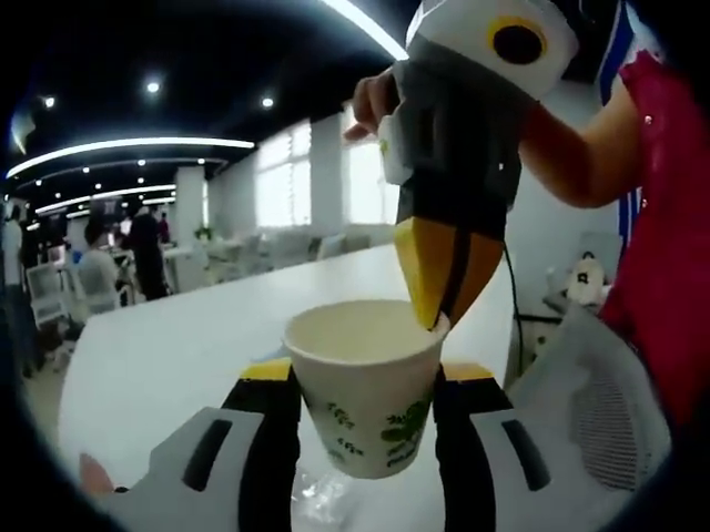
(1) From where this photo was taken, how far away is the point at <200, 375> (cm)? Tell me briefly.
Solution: It's 34.3 centimetres away.
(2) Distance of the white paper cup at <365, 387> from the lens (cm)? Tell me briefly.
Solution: Depth: 6.4 centimetres.
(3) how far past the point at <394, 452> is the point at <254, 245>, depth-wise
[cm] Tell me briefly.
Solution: The point at <254, 245> is 266.4 centimetres farther back.
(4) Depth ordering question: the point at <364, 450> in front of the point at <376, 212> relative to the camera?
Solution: yep
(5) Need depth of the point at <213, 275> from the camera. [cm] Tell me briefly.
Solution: Close to 266.7 centimetres.
